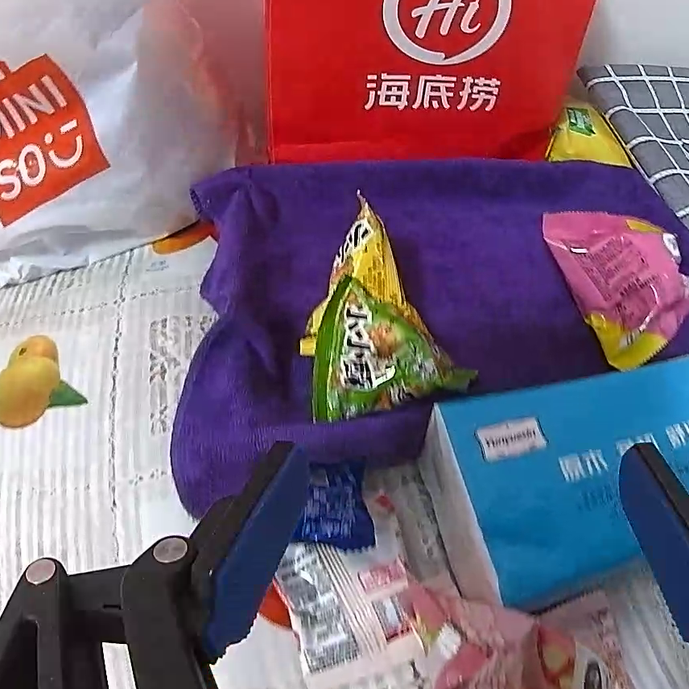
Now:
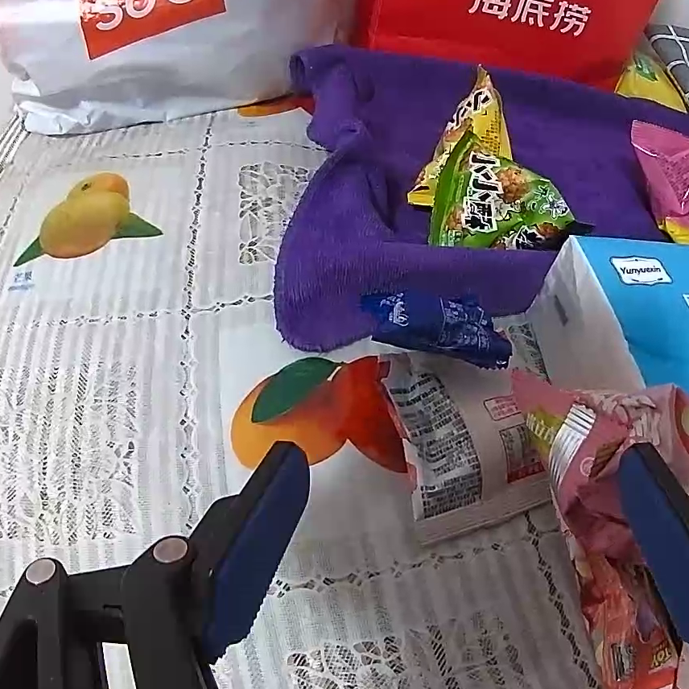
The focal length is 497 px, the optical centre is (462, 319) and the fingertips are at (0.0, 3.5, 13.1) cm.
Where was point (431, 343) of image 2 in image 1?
[298, 535]
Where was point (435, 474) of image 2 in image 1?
[317, 640]
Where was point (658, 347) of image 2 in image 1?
[523, 532]
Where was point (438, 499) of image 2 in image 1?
[320, 660]
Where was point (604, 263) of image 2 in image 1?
[466, 438]
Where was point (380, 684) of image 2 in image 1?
out of view
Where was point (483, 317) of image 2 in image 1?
[350, 498]
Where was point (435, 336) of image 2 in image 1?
[301, 529]
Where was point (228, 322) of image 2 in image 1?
[145, 495]
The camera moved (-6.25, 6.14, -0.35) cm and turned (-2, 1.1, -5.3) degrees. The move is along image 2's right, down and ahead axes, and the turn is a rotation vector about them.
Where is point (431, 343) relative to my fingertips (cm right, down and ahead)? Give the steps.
Same point in image 1: (298, 535)
Lens distortion: too large to triangulate
Estimated depth ≈ 17.3 cm
Right of the camera = (x − centre x) × depth ÷ focal length = (431 − 462) × 17.3 ÷ 497 = -1.1 cm
Down from the camera = (y − centre y) × depth ÷ focal length = (343 − 319) × 17.3 ÷ 497 = 0.8 cm
Offset = (right, down, depth) − fingertips = (-1.1, 0.8, 17.3) − (0.0, 3.5, 13.1) = (-1.1, -2.7, 4.2) cm
Between the fingers? no
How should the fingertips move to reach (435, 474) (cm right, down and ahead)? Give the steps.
Same point in image 1: (317, 640)
Lens distortion: too large to triangulate
Estimated depth ≈ 16.7 cm
Right of the camera ≈ -0.9 cm
Down from the camera ≈ 5.4 cm
Offset = (right, down, depth) − fingertips = (-0.9, 5.4, 16.7) − (0.0, 3.5, 13.1) = (-0.9, 1.9, 3.6) cm
Between the fingers? no
